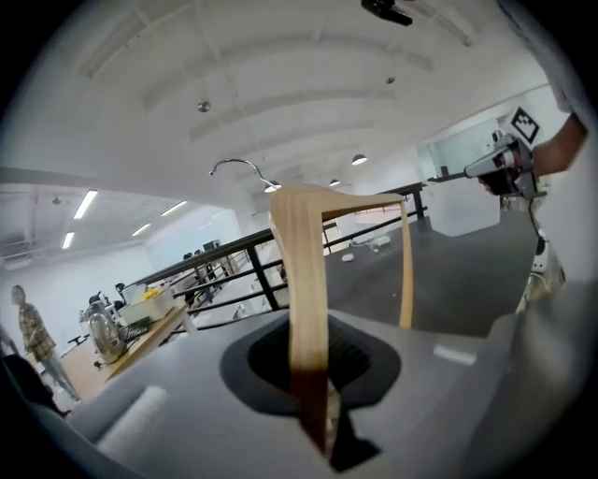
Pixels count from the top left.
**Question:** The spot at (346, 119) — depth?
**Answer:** roughly 11.6 feet

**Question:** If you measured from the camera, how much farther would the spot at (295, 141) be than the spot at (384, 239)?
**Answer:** roughly 11.3 feet

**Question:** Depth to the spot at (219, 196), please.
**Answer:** roughly 12.4 feet

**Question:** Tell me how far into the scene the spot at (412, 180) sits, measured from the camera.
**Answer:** roughly 13.2 feet

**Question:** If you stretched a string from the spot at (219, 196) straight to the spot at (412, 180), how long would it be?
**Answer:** roughly 21.1 feet

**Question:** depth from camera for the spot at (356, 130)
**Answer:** roughly 13.7 feet

